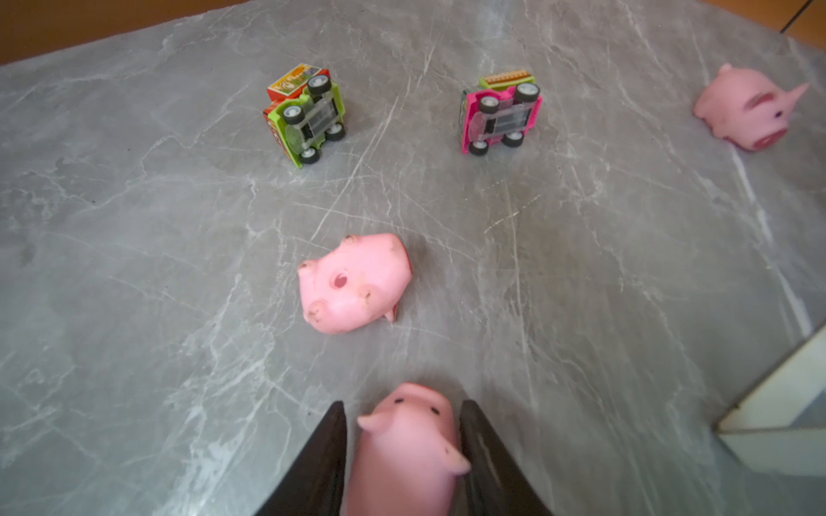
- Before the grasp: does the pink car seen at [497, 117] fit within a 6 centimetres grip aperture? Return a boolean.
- True
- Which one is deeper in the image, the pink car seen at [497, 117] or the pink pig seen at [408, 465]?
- The pink car is deeper.
